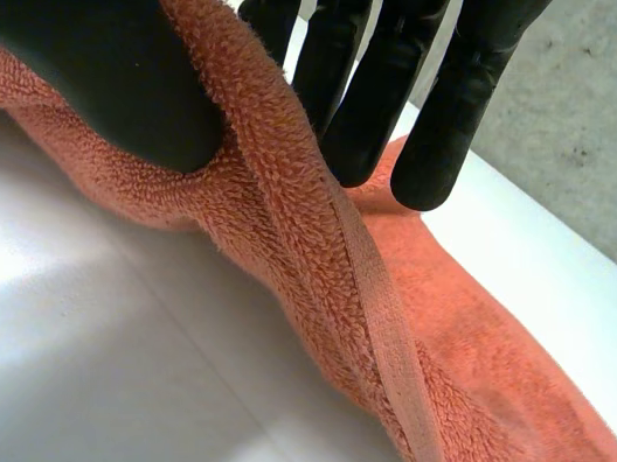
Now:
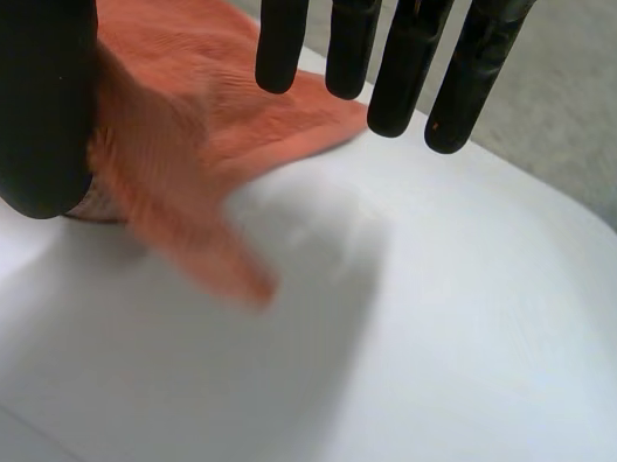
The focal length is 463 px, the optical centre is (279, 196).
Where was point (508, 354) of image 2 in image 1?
out of view
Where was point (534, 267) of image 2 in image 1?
out of view
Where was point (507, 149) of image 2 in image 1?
out of view
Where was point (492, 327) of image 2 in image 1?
out of view
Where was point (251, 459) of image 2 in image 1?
out of view
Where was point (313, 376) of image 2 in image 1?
out of view
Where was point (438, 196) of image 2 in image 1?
out of view
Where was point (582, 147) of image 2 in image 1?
out of view
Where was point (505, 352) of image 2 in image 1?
out of view
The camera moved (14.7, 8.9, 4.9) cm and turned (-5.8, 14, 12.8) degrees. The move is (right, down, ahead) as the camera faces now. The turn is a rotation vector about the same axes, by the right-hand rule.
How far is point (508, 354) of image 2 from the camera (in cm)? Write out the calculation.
Match in image 1: out of view, so can't triangulate
Estimated depth ≈ 30.1 cm
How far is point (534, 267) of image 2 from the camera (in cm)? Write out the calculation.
Match in image 1: out of view, so can't triangulate
Estimated depth ≈ 39.4 cm
